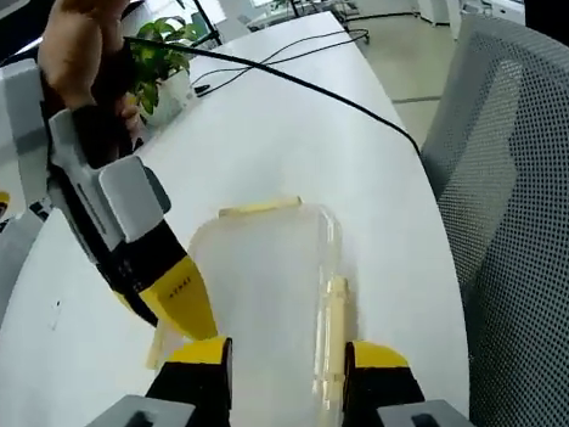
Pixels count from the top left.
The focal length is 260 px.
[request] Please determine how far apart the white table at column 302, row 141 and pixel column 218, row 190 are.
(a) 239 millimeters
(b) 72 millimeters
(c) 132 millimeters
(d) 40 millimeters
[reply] c
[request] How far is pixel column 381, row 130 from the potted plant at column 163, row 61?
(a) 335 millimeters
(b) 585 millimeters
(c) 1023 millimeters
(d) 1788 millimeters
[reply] b
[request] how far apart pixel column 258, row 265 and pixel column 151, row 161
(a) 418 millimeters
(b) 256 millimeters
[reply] a
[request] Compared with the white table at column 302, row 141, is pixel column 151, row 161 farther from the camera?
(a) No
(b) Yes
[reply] b
